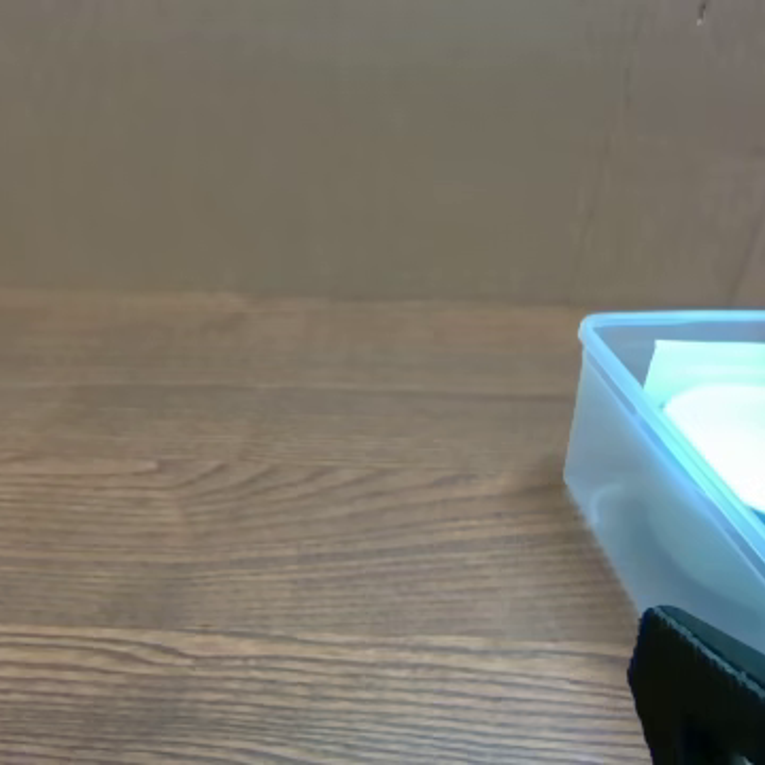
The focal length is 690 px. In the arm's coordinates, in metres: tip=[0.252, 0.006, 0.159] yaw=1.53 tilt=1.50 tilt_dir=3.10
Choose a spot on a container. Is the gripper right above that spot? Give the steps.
Container: at (702, 559)
Going straight down, the gripper lands: below the picture
Gap right in the picture ≈ 0.156 m
Gap up in the picture ≈ 0.124 m
Picture right, in the arm's axes = (cos(yaw), sin(yaw)) = (cos(1.53), sin(1.53)) = (0.041, 0.999)
Picture up, in the arm's axes = (-sin(yaw), cos(yaw)) = (-0.999, 0.041)
Move = gap right × picture right + gap up × picture up = 0.156 × (0.041, 0.999) + 0.124 × (-0.999, 0.041) = (-0.117, 0.161) m
Target = tip + move = (0.252, 0.006) + (-0.117, 0.161) = (0.135, 0.167) m
Length of the move = √((-0.117)² + 0.161²) = 0.199 m
Lined up (within 0.02 m)? 0.199 ≥ 0.02, so no
